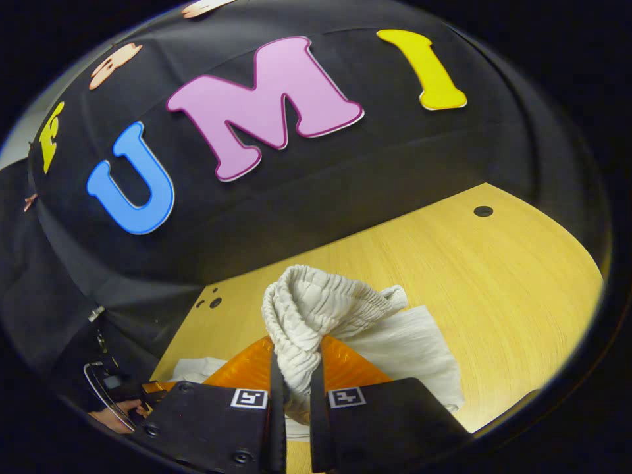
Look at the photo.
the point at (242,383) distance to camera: 6.5 centimeters
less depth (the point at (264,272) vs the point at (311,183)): the point at (311,183)
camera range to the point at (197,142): 33.3 centimeters
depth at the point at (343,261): 41.1 centimeters
